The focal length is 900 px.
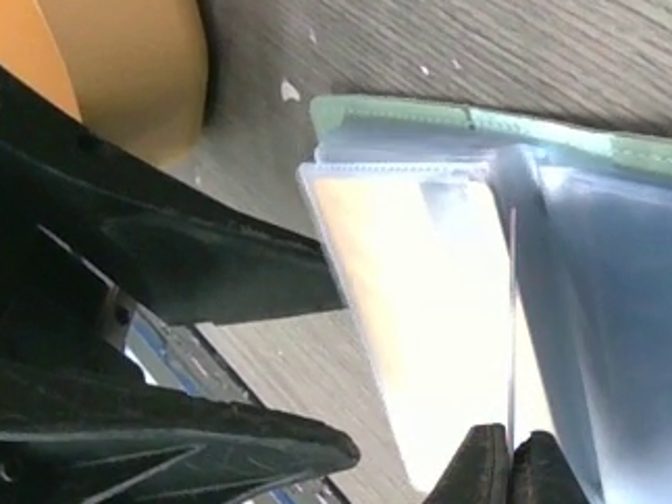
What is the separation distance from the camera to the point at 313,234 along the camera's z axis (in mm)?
281

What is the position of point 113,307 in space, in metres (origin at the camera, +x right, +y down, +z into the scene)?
(-0.061, 0.016, 0.275)

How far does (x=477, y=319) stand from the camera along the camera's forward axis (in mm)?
185

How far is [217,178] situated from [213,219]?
0.298ft

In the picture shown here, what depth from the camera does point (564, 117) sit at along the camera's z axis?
0.521 ft

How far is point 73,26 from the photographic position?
0.825 feet

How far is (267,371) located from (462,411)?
191 millimetres

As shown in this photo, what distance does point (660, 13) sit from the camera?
131 millimetres

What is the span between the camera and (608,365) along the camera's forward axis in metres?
0.169

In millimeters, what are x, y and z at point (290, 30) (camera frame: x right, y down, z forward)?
(-10, -54, 236)

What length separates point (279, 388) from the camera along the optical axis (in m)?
0.384

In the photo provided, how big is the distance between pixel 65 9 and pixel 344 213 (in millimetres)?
100

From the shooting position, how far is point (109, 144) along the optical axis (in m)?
0.250

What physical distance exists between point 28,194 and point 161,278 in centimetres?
3.9

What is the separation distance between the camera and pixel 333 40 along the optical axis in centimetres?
21.9

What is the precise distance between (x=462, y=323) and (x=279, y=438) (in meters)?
0.053

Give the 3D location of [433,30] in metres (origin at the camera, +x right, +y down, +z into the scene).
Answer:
(0.020, -0.044, 0.183)

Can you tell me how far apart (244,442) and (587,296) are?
9.1cm
